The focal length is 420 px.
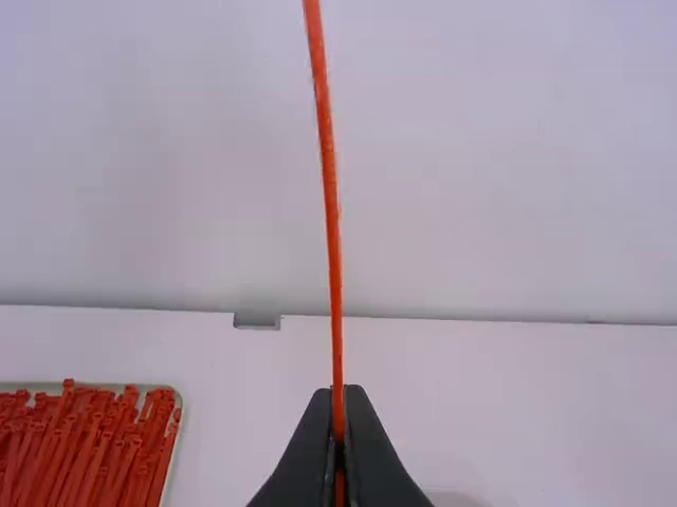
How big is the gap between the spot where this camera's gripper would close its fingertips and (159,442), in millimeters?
396

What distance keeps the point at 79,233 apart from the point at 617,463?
707mm

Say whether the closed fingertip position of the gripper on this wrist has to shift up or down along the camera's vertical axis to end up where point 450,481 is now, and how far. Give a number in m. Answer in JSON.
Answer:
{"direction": "down", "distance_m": 0.201}

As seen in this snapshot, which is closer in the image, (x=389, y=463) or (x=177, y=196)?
(x=389, y=463)

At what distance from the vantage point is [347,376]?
529mm

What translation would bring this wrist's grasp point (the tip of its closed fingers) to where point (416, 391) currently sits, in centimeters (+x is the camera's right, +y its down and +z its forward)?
(9.6, 13.4, 43.0)

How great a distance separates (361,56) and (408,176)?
155 mm

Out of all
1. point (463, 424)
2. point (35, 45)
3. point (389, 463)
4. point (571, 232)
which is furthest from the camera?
point (571, 232)

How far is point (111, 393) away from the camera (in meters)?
0.449

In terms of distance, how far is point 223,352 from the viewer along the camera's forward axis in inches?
20.99

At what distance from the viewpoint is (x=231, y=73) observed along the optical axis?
43.4 cm

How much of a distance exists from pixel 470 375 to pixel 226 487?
0.333 meters

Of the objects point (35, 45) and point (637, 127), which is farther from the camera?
point (637, 127)

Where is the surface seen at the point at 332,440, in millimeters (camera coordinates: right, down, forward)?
(-1, 32, 71)

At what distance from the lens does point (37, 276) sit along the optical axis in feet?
1.799

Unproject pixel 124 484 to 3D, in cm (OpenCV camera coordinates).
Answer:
(-19.7, 20.7, 37.6)

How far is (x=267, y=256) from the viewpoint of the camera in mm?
569

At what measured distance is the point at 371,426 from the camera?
7.2cm

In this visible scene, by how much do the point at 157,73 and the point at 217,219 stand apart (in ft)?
0.585

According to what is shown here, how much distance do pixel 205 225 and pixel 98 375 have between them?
0.216m

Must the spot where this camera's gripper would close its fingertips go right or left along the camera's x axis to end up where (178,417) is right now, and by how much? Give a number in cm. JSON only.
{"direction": "left", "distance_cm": 17.1}

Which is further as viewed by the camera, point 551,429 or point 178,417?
point 551,429

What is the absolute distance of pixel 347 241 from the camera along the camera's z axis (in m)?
0.569

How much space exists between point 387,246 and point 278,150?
0.658 feet

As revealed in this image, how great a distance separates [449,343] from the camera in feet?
1.984

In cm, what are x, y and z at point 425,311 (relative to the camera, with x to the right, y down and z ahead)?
(13.6, 8.4, 66.0)

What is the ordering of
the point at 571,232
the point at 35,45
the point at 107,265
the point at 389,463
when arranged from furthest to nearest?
the point at 571,232
the point at 107,265
the point at 35,45
the point at 389,463
